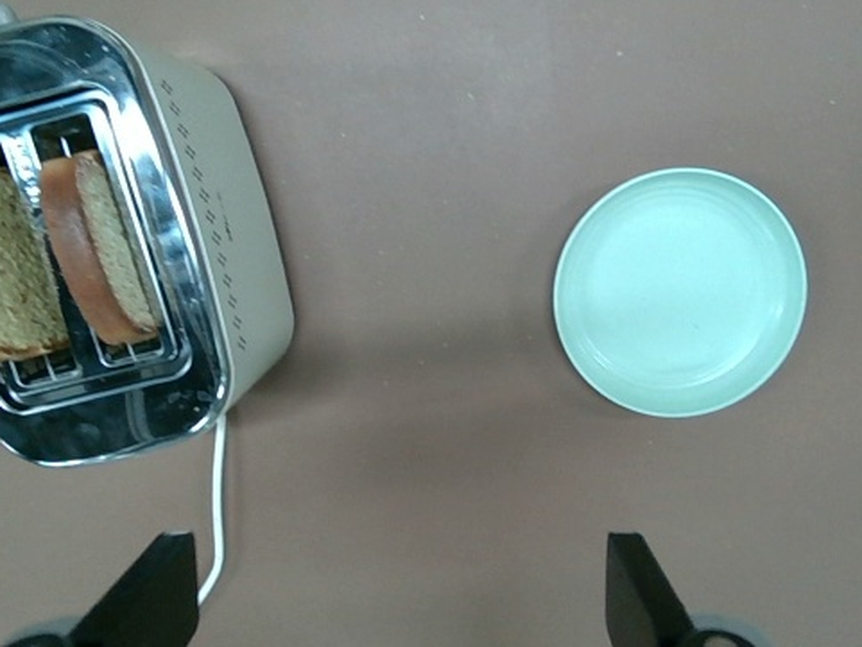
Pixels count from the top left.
From the viewpoint of someone looking back toward the camera, is the plate at pixel (x=680, y=280) on their right or left?

Left.

Where should a text box go to avoid covering the plate at pixel (x=680, y=280), right or left?

Left.

